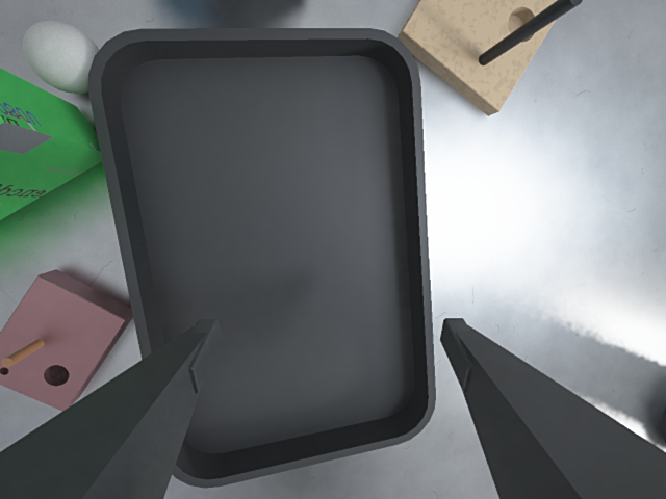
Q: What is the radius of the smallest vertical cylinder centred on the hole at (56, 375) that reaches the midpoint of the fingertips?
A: 6 inches
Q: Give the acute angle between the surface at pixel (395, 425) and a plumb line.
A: 0 deg
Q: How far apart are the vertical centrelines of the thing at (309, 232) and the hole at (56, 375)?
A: 6 inches
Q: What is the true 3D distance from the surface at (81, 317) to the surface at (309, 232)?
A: 6 inches
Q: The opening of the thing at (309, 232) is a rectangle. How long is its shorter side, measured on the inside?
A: 7 inches
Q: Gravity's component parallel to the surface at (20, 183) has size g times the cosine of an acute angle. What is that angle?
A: 0 deg
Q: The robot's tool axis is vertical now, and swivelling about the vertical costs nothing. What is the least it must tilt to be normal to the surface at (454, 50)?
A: 0 deg
